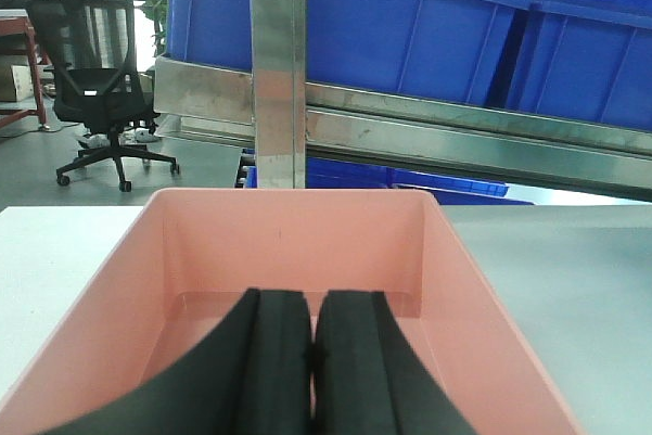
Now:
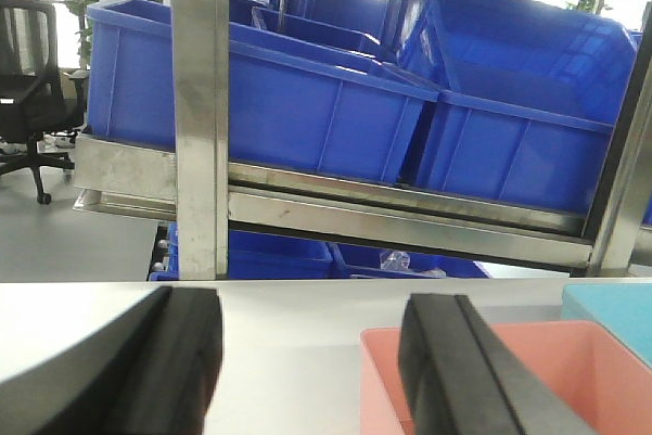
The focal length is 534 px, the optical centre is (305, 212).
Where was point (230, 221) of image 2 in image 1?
[308, 143]
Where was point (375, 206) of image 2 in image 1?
[461, 127]
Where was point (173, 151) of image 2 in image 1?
[249, 71]
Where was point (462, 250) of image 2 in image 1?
[558, 173]
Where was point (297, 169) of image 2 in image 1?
[377, 89]
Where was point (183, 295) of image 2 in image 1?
on the gripper
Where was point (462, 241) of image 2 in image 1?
[561, 163]
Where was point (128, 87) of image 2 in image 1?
[205, 6]
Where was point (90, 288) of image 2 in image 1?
hidden
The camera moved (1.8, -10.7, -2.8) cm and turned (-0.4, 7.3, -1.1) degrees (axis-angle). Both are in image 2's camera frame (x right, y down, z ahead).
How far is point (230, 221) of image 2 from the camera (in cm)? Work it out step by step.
In image 1: (308, 143)
Lens distortion: small
Corrected for the turn = (308, 143) rotated by (0.4, -7.3, 1.1) degrees = (241, 138)
Parallax in y = 138 - 221 = -83 px
Pixels from centre = 138 - 212 = -74 px
Depth = (focal length * move down - pixels from centre * move ahead) / parallax = (534 * (-10.7) - (-74) * (-2.8)) / (-83) = (-5713.8 - 207.2) / (-83) = -5921 / (-83) = 71.3 cm
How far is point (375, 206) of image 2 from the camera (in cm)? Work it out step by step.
In image 1: (461, 127)
Lens distortion: small
Corrected for the turn = (461, 127) rotated by (0.4, -7.3, 1.1) degrees = (391, 128)
Parallax in y = 128 - 206 = -78 px
Pixels from centre = 128 - 212 = -84 px
Depth = (focal length * move down - pixels from centre * move ahead) / parallax = (534 * (-10.7) - (-84) * (-2.8)) / (-78) = (-5713.8 - 235.2) / (-78) = -5949 / (-78) = 76.3 cm
